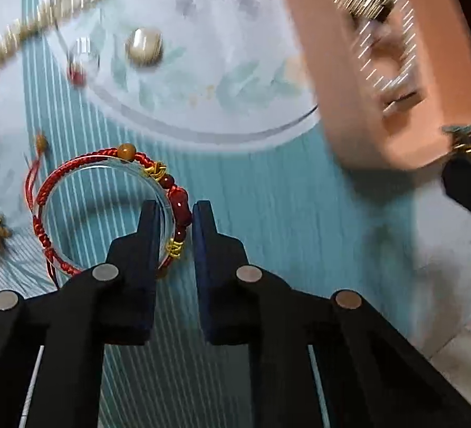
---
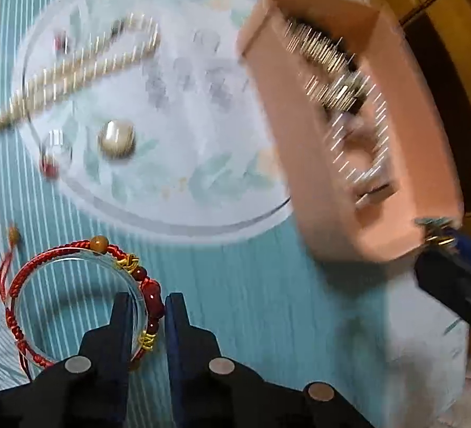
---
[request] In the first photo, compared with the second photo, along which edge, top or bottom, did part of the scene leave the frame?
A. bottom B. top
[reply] B
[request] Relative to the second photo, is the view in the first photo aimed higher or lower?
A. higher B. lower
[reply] B
